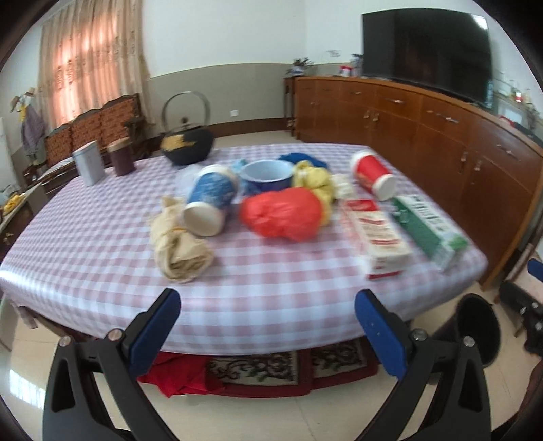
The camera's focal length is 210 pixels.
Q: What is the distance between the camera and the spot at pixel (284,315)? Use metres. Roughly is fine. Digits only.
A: 0.18
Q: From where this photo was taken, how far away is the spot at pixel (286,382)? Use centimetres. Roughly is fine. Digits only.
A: 39
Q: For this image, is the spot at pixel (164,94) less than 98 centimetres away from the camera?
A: no
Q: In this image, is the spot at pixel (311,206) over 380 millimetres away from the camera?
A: no
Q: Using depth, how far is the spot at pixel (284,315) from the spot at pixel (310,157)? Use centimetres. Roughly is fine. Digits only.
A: 30
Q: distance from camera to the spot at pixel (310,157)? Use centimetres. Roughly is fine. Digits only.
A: 37
